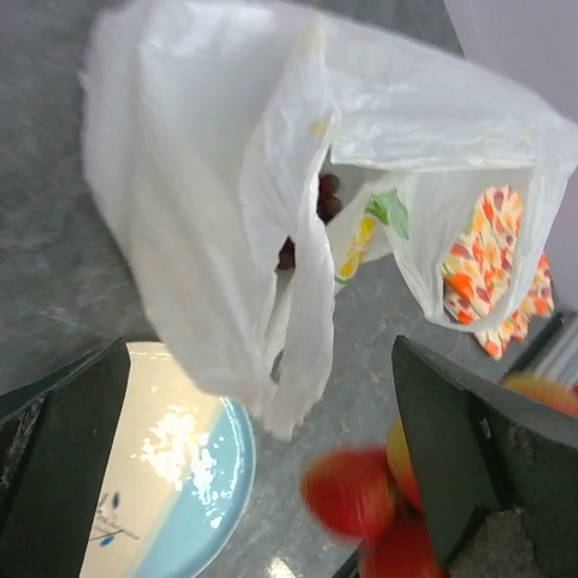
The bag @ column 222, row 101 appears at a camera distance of 31.1 centimeters.
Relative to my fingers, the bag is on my left.
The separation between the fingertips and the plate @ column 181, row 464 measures 29.5 centimeters.
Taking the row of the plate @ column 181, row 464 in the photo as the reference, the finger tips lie above it.
